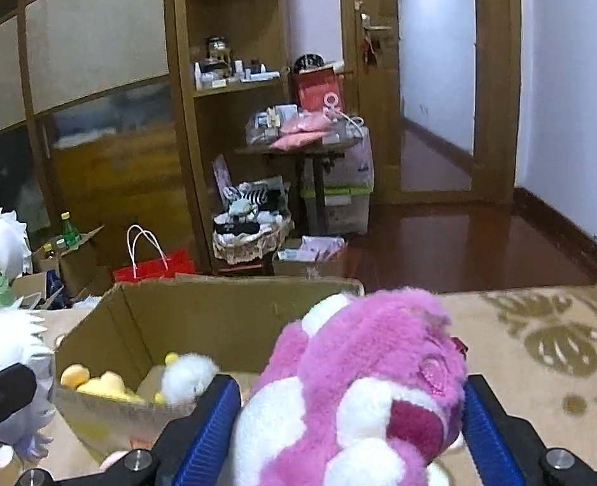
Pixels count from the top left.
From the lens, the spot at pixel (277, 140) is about 124 centimetres away.
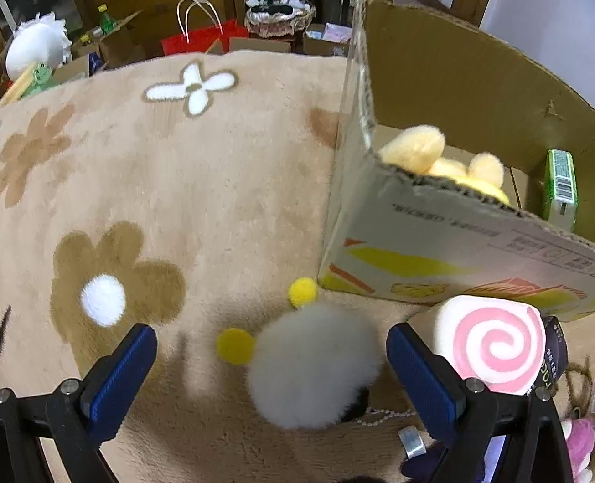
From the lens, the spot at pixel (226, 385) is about 13 centimetres away.
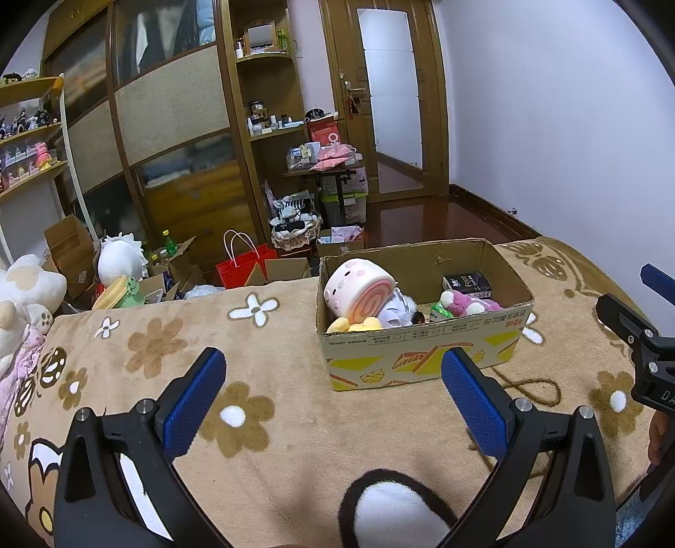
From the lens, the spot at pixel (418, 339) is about 24 centimetres away.
